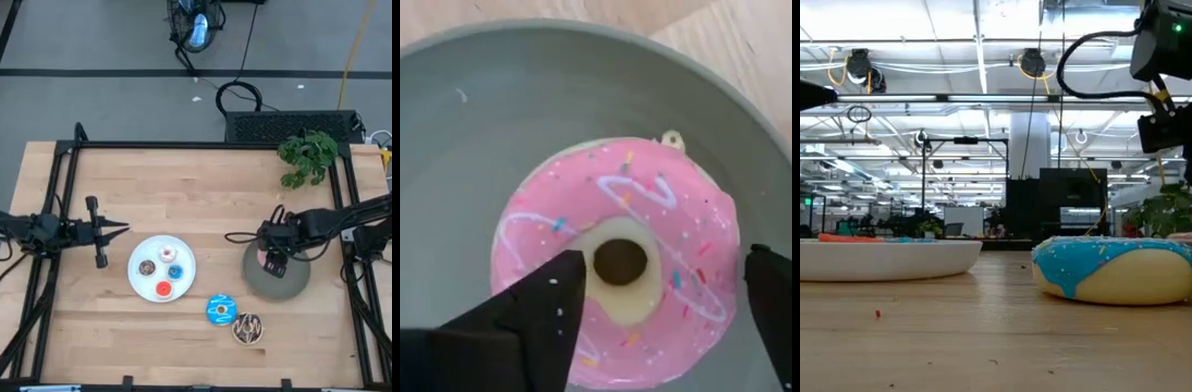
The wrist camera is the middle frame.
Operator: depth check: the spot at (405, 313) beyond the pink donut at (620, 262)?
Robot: Yes.
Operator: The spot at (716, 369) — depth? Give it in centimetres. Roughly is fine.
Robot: 13 cm.
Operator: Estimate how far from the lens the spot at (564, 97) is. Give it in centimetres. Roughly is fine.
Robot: 13 cm.
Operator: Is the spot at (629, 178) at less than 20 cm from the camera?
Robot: Yes.
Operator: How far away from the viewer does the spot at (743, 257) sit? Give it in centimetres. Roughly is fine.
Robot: 12 cm.
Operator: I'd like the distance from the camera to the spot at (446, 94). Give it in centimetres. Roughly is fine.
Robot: 13 cm.
